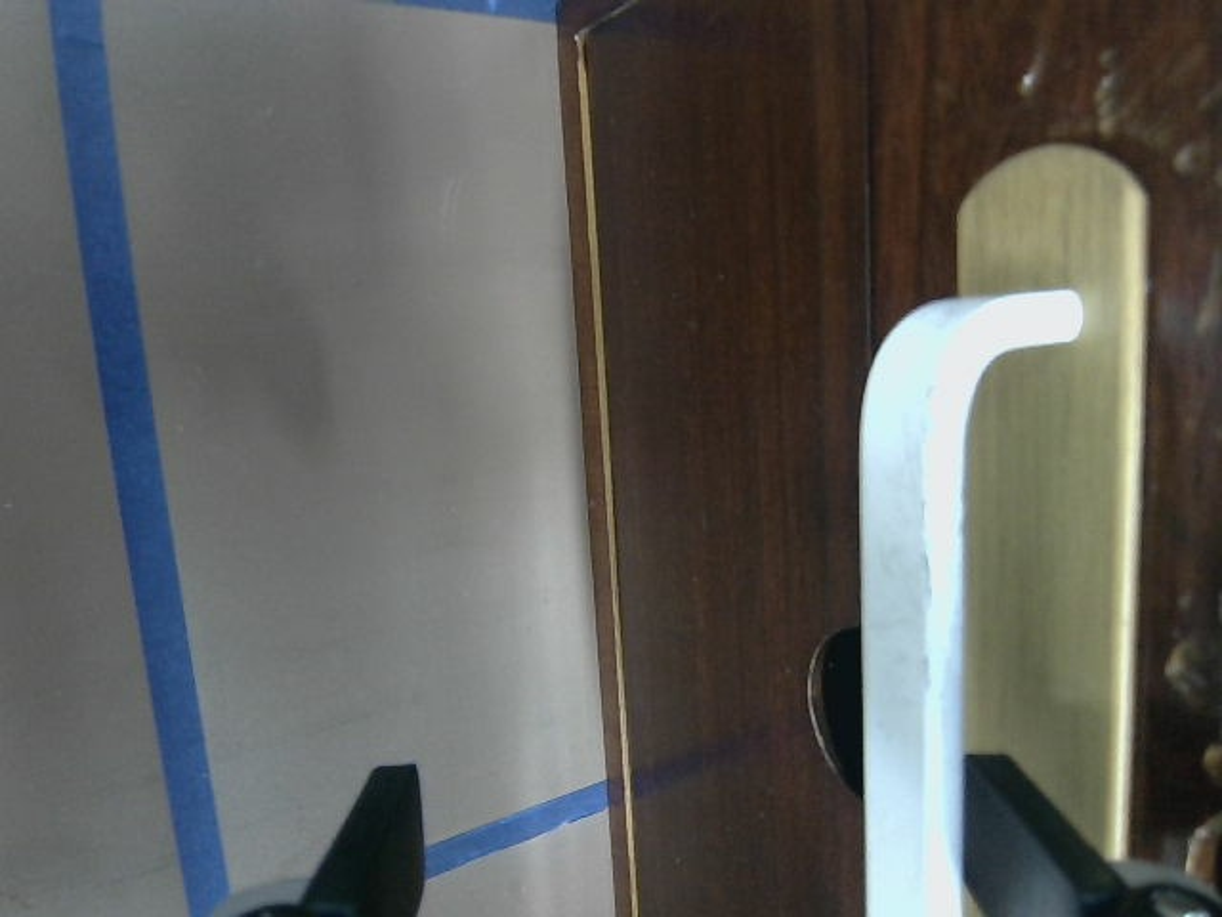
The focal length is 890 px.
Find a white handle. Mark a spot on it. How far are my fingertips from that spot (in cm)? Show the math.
Where the fingertips would meet: pixel (684, 779), depth ≈ 16.0 cm
White handle: pixel (930, 363), depth ≈ 11.9 cm
Ahead = object depth - fingertip depth = 11.9 - 16.0 = -4.1 cm
Right of the fingertips ≈ 3.0 cm
Down from the fingertips ≈ -7.1 cm
Distance = sqrt(ahead^2 + right^2 + down^2) = sqrt((-4.1)^2 + 3.0^2 + (-7.1)^2) = 8.7 cm
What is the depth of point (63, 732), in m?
0.207
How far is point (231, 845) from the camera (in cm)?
22.9
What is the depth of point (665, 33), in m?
0.210
